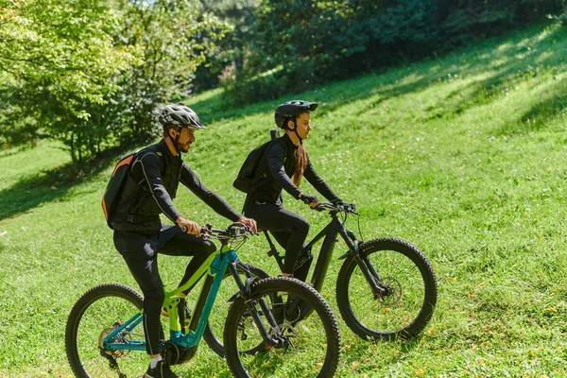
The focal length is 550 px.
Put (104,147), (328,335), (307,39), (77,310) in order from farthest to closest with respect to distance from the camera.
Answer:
1. (307,39)
2. (104,147)
3. (77,310)
4. (328,335)

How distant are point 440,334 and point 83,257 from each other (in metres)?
7.20

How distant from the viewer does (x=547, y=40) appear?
20922mm

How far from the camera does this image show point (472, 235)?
6824mm

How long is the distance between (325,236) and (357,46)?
22.5 meters

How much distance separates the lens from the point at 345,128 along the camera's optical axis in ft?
50.9

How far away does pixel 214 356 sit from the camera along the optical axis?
5344 millimetres

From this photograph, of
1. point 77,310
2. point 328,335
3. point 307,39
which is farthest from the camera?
point 307,39

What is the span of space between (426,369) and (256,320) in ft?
4.50

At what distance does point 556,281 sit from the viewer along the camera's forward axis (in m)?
5.23

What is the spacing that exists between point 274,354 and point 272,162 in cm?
165

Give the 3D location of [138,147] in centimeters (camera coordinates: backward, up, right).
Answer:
(-2136, 160, -564)

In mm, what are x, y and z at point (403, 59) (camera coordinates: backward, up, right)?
(-26547, 6275, 5773)

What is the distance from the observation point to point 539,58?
58.2 ft

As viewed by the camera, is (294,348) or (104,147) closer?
(294,348)

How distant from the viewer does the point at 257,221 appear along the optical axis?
5008mm

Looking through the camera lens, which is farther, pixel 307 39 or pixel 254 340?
pixel 307 39

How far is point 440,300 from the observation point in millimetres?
5305

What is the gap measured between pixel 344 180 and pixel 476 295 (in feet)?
20.7

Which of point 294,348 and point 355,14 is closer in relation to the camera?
point 294,348

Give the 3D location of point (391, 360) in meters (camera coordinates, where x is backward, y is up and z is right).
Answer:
(-4.49, -1.40, 0.88)

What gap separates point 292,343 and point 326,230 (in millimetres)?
1067

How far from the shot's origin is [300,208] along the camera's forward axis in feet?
35.0
